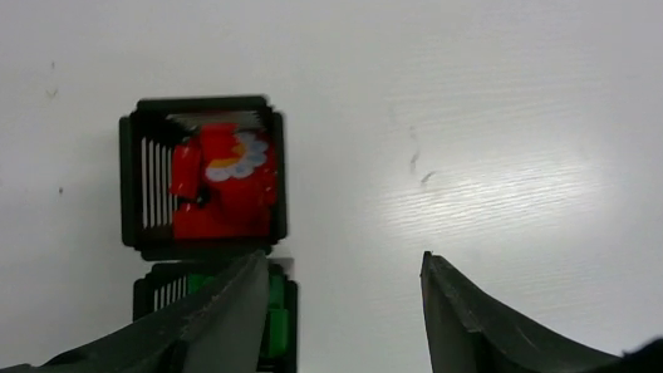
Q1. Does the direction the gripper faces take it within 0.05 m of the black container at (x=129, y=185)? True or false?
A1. False.

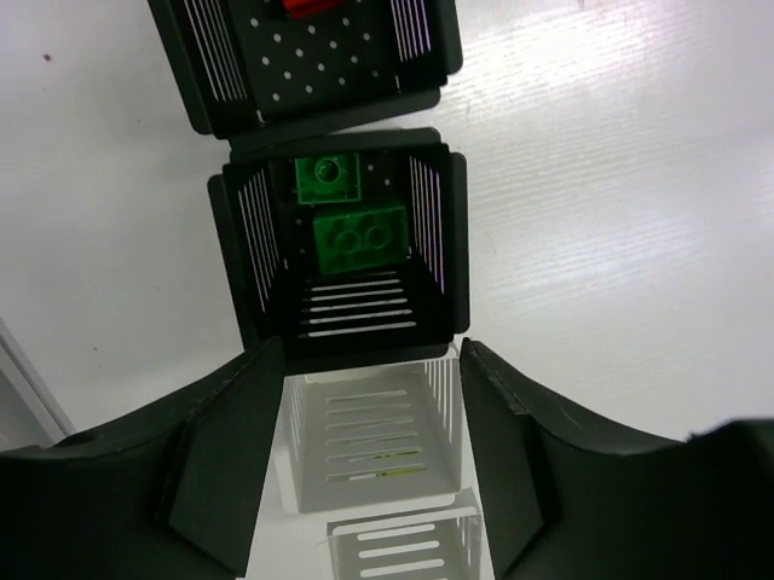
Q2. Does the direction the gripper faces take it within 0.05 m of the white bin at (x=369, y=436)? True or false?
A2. False.

